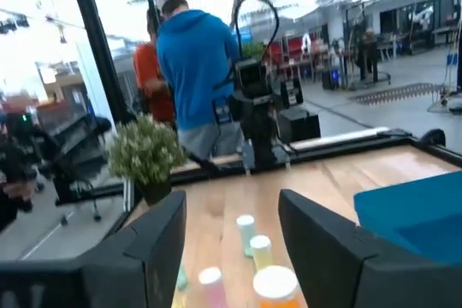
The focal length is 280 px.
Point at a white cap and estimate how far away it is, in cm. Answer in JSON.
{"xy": [210, 274], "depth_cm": 32.7}
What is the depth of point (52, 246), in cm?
234.8
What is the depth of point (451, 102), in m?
2.760
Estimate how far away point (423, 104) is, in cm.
312.3
